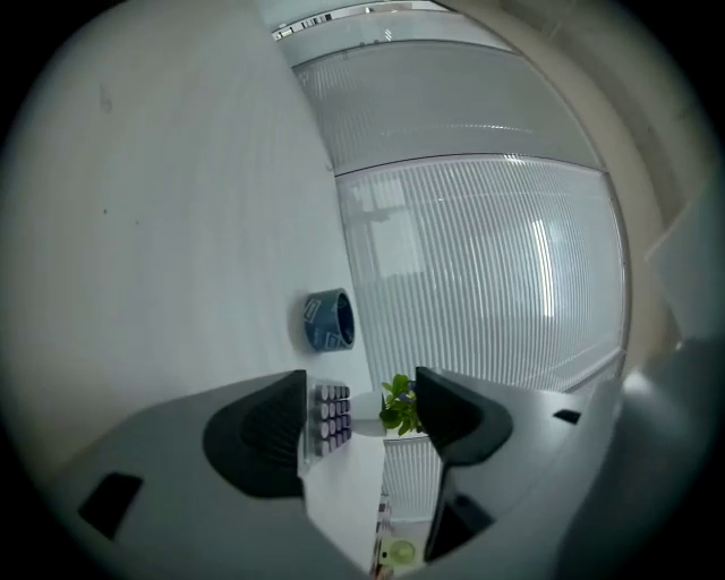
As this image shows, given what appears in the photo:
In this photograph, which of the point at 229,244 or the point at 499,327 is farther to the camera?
the point at 499,327

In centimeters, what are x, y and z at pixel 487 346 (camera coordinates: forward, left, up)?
(49.9, -42.5, -19.2)

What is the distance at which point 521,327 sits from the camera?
475mm

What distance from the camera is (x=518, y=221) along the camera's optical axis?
1.474ft

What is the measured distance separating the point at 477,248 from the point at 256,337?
60.6 cm

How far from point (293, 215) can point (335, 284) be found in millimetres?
186

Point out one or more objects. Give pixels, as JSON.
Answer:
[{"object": "calculator", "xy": [332, 414]}]

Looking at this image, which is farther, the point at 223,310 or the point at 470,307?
the point at 470,307

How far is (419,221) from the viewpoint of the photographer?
501 millimetres

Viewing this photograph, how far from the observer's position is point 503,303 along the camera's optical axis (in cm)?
48.1

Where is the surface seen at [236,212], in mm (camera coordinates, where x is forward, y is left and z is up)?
(153, 142, 87)

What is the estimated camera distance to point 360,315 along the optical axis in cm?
55.0

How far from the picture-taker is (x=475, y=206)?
1.545 feet

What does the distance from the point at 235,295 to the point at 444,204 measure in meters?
0.59

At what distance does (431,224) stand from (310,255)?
1.281ft

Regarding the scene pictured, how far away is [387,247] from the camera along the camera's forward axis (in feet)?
1.71

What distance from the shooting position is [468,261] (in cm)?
49.1

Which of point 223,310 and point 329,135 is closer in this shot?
point 223,310
